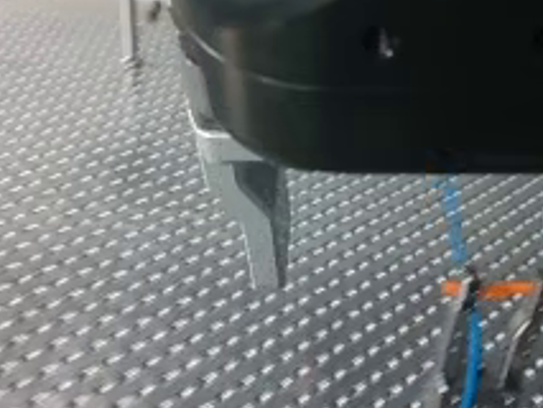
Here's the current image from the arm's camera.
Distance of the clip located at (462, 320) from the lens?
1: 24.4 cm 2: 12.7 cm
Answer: 1
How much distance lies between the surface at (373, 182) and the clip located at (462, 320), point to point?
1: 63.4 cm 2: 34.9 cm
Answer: 2
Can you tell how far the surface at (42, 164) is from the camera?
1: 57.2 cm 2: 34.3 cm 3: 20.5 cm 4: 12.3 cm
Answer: 1
